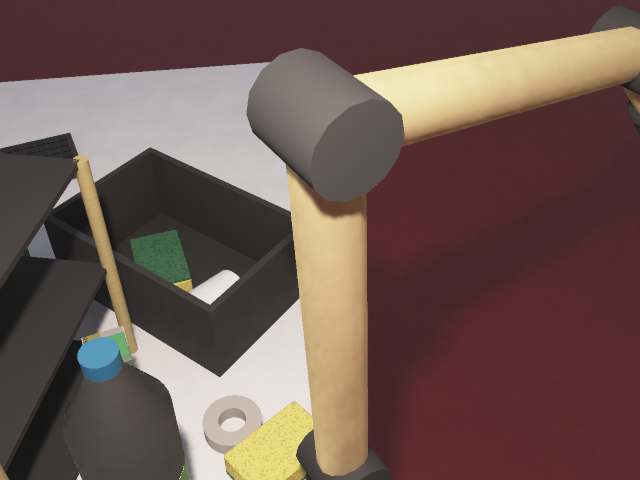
<question>If you stretched a string from the bottle seen at (x=121, y=420) straight to the sponge seen at (x=163, y=257), how long would it be?</question>
<answer>roughly 49.0 centimetres</answer>
<question>please estimate depth for the bottle seen at (x=121, y=420)</question>
<answer>Approximately 53.6 centimetres.</answer>
<question>Based on this photo, what's the distance between the spot at (x=43, y=132) and the spot at (x=364, y=171)?</question>
<answer>It's about 106.1 centimetres.</answer>
<question>Check if the sponge seen at (x=163, y=257) is closer to camera than the spot at (x=281, y=401). Reply YES or NO.</question>
<answer>NO</answer>
<question>Estimate how far from the lens the spot at (x=36, y=121) is.</question>
<answer>Its depth is about 133.4 centimetres.</answer>
<question>The spot at (x=347, y=53): more than 200 centimetres from the lens or not? Reply YES or NO.</question>
<answer>YES</answer>
<question>Give me the range from the camera to the spot at (x=214, y=262).</question>
<answer>I'd say 104.1 centimetres.</answer>
<question>Find the real distance, not the image one, between the spot at (x=36, y=121) and the spot at (x=281, y=401).</question>
<answer>Just about 80.1 centimetres.</answer>
